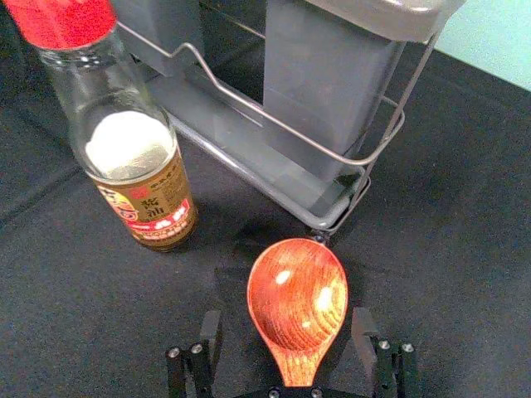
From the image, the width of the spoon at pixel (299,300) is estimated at 6 centimetres.
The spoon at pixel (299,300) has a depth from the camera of 20 centimetres.
